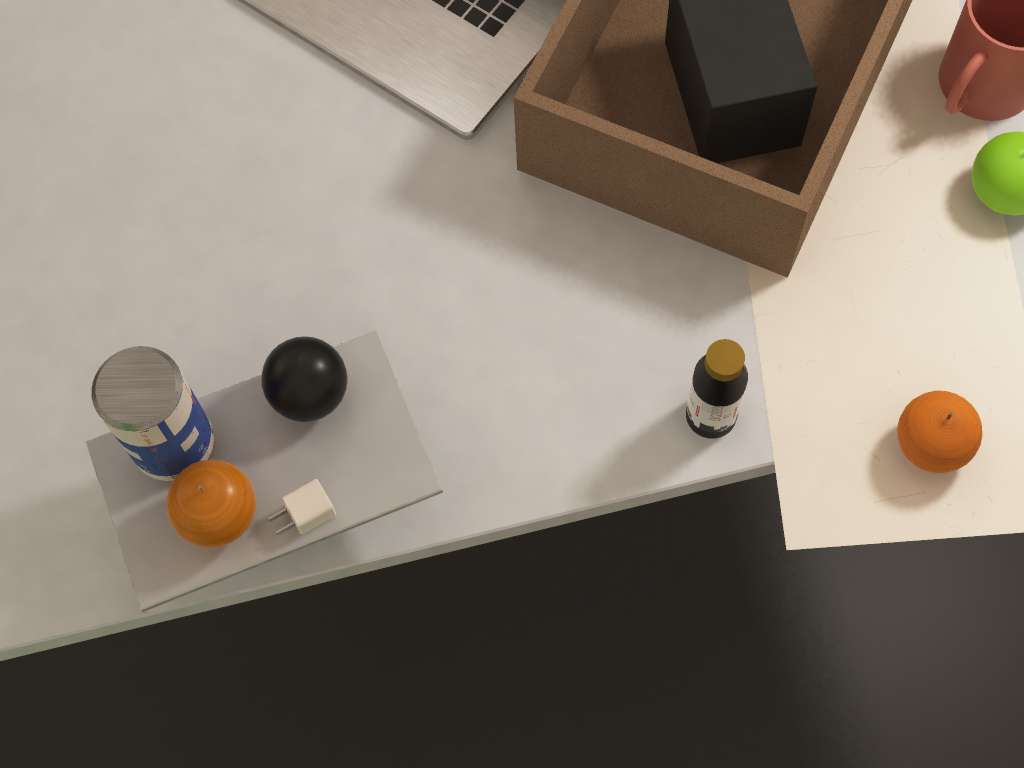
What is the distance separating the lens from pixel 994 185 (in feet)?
4.439

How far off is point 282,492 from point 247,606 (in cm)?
81.9

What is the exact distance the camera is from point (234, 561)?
1220mm

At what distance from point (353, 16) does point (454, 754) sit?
0.923 metres

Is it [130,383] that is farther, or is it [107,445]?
[107,445]

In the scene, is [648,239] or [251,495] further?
[648,239]

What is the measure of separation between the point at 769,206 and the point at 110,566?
24.12 inches

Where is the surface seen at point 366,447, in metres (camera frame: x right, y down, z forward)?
(-0.115, 0.050, 1.252)

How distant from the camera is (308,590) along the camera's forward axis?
202.4 cm

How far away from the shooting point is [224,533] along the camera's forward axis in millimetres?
1183

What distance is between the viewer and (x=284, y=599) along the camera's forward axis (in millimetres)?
2021

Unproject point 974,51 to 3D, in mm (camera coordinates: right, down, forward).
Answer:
(396, -285, 1362)

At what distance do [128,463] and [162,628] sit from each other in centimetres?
81.0

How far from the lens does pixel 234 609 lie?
2.018 metres

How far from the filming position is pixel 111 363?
45.35 inches

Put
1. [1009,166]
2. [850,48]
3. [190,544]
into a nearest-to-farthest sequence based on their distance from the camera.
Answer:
[190,544] → [1009,166] → [850,48]

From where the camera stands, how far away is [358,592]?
2.021 m
